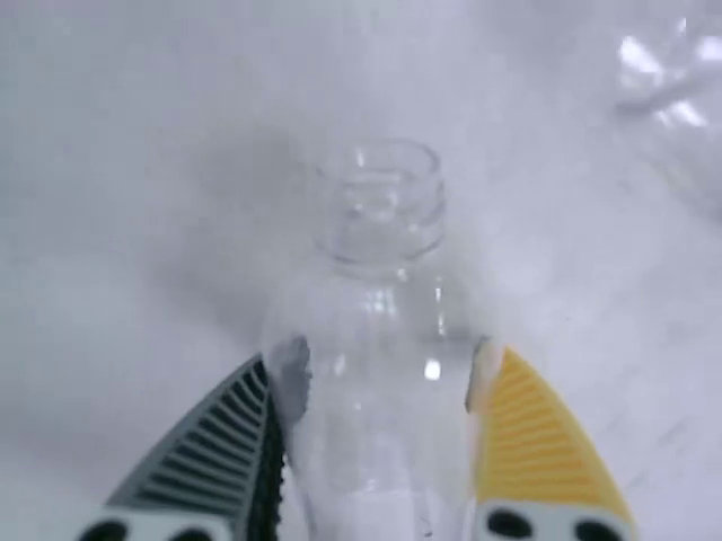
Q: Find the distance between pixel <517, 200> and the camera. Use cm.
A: 11.1
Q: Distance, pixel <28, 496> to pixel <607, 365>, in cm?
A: 16.9
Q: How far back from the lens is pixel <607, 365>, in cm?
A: 13.3
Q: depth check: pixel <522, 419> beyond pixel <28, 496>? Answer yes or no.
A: No
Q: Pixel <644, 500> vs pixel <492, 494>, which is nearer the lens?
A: pixel <492, 494>
